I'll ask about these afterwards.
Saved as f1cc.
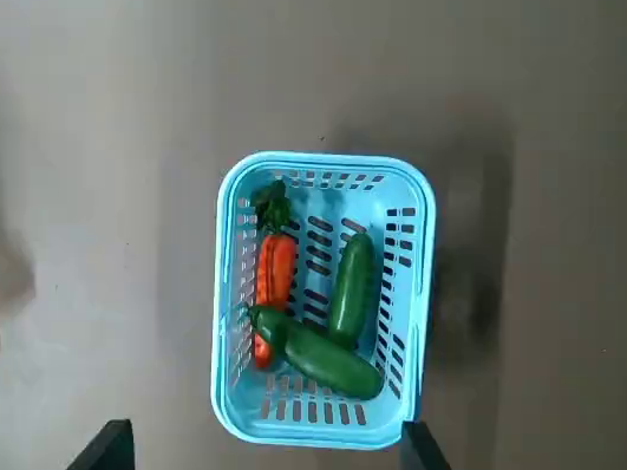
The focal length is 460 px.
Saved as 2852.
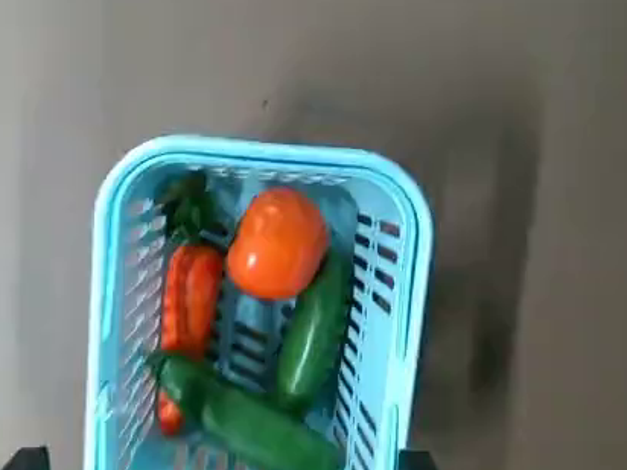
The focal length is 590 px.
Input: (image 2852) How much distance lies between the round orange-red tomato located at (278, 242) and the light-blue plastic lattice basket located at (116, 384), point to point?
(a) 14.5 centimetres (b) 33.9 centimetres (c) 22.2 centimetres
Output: a
